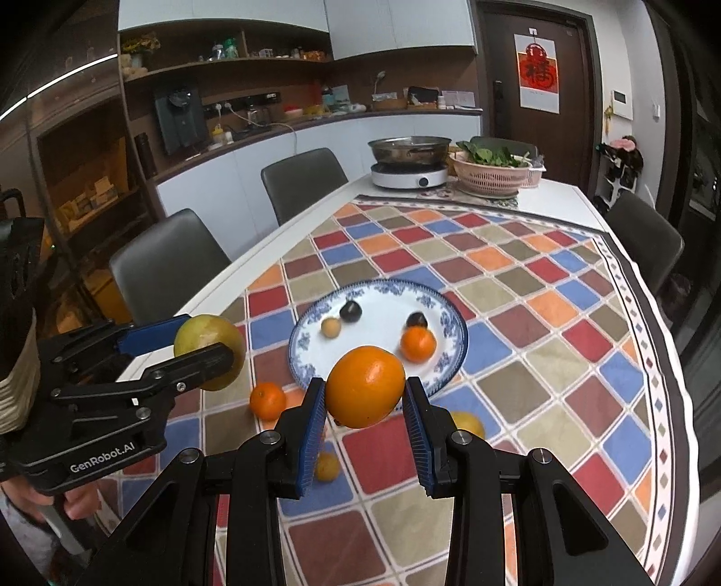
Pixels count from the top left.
Operator: How far away does the pink basket at (484,180) sit from the point where this was shot? Reply in plain English.
Robot: It's about 625 millimetres away.
Operator: What is the true 3D distance from the green-yellow fruit at (198,332) to the pink basket at (484,180)? Reply in plain English.
Robot: That's roughly 729 millimetres.
Operator: how wide would u say the smooth round orange at (366,383) is
Reply in plain English.
Robot: Best guess: 30 millimetres.
Operator: What's the straight distance from the plate at (386,302) over to the smooth round orange at (366,383)? Reply in plain English.
Robot: Approximately 287 millimetres.
